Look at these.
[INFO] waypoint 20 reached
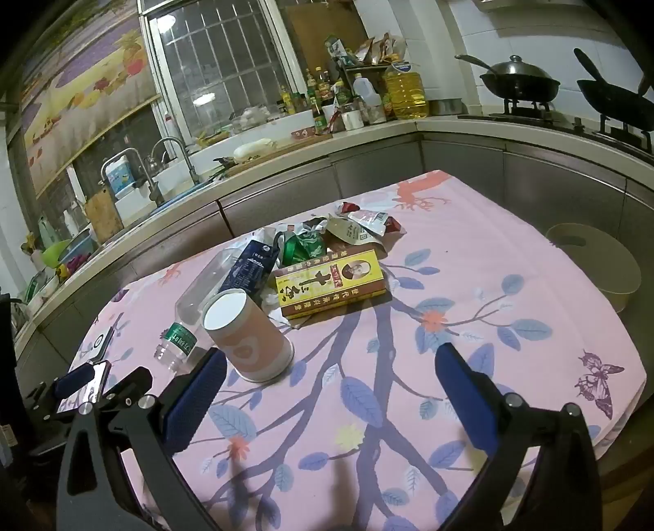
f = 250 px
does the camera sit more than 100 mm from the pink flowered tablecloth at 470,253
Yes

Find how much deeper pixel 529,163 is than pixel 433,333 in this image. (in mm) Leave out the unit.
211

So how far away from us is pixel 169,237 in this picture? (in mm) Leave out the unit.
672

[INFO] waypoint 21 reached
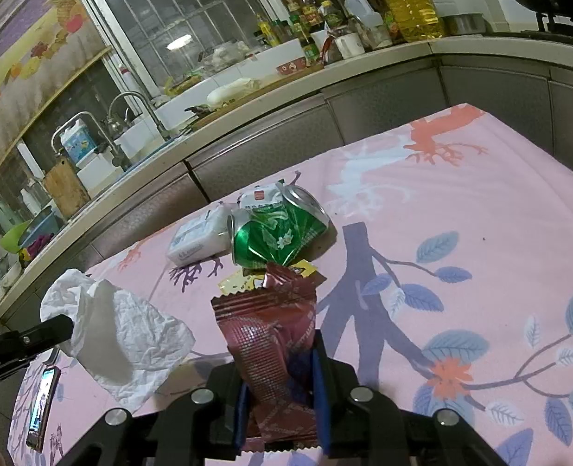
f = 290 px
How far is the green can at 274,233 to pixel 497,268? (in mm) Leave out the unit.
197

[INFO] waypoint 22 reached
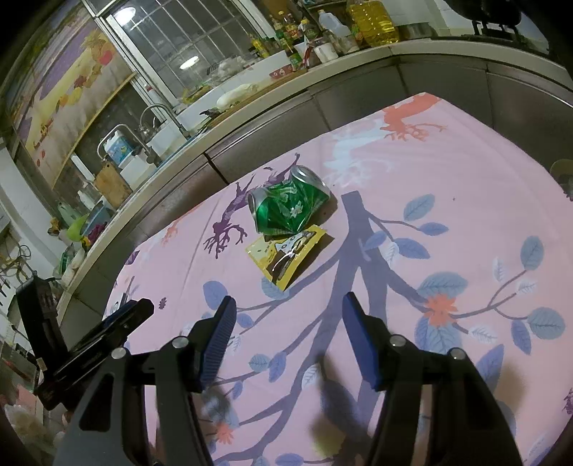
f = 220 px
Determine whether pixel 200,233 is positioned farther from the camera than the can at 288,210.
Yes

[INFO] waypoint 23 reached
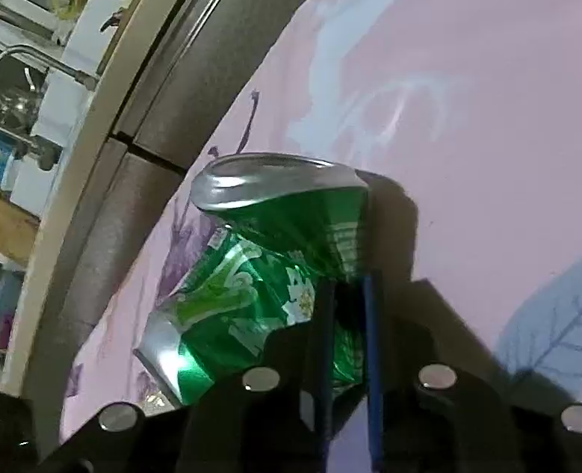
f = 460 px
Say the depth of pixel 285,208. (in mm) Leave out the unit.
127

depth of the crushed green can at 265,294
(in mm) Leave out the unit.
139

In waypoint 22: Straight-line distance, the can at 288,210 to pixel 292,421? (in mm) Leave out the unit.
220

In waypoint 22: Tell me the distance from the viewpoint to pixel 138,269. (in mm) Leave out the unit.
536

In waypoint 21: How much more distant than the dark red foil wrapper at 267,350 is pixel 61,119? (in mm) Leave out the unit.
924

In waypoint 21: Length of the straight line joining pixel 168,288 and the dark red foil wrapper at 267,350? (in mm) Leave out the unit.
315

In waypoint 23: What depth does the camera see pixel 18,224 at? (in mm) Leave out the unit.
1204

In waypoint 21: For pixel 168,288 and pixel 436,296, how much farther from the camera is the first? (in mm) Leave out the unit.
182

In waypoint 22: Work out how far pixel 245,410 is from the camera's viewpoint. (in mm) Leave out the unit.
165

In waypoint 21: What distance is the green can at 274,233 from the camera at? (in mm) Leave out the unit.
270

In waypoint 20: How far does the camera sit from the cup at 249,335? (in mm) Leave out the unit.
215

